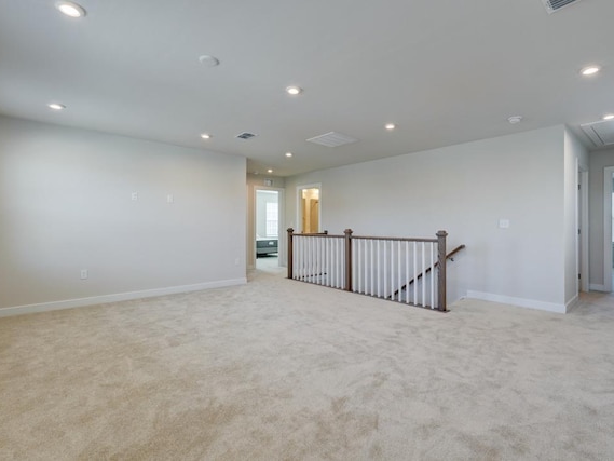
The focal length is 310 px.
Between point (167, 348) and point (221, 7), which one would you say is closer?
point (221, 7)

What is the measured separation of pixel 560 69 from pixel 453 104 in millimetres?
971

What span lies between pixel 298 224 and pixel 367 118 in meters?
4.73

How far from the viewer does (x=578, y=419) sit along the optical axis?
1.80m

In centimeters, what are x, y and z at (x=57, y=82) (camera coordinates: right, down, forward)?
(-233, -138, 306)

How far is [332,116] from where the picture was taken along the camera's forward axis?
12.6 ft

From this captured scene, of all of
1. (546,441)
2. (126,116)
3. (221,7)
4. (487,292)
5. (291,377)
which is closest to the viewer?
(546,441)

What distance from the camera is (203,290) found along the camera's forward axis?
5466mm

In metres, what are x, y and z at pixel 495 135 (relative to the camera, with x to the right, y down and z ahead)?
(2.78, -1.40, 4.50)

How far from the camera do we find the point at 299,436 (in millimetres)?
1722

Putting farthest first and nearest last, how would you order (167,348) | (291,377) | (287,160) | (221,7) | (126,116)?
(287,160)
(126,116)
(167,348)
(291,377)
(221,7)

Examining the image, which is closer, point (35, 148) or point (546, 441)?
point (546, 441)

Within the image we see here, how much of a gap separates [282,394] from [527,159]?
444 cm

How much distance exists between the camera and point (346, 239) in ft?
17.9

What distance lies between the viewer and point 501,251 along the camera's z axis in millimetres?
4550

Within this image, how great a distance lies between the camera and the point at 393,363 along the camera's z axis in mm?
2570

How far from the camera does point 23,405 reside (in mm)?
2107

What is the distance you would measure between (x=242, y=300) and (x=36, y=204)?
2937 millimetres

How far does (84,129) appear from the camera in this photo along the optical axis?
179 inches

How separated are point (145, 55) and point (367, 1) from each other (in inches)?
69.4

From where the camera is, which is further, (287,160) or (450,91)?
(287,160)

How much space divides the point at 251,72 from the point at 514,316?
4029mm

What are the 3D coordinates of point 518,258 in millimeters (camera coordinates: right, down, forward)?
(3032, 401, 4367)
